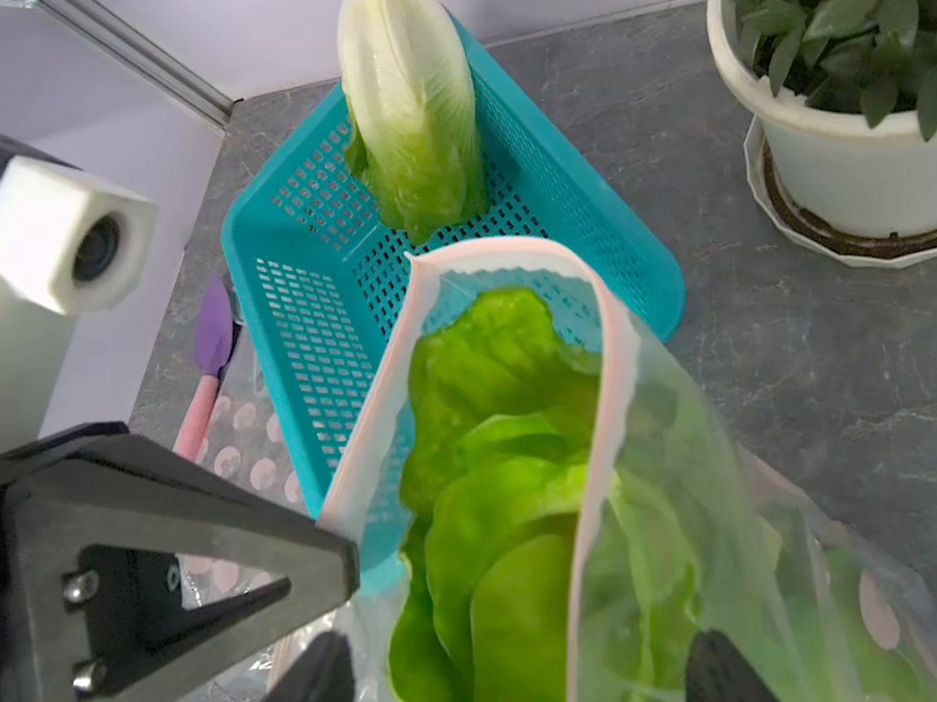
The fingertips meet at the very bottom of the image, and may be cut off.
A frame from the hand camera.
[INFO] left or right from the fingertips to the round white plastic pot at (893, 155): right
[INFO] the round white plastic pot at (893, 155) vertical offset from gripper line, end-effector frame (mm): up 34
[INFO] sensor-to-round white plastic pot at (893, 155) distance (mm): 267
